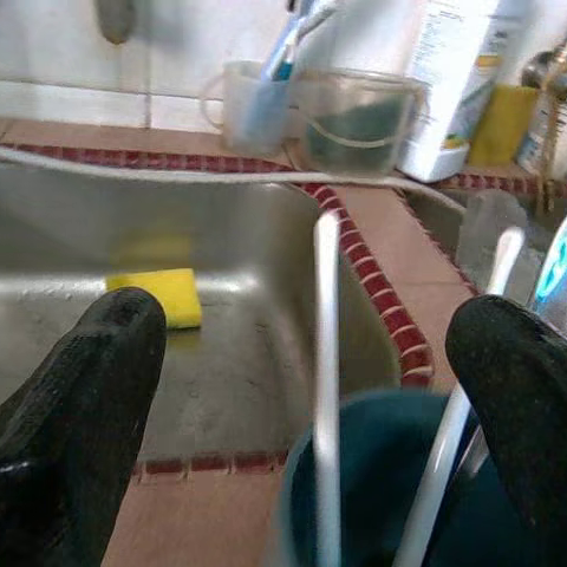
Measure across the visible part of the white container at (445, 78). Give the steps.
Actual span: about 8.9 cm
Endpoints: (409, 64), (489, 96)
Span in pixels = sqrt((489 - 409)^2 + (96 - 64)^2) = 86 px
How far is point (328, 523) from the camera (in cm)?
12.3
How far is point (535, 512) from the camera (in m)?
0.072
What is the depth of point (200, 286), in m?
0.533
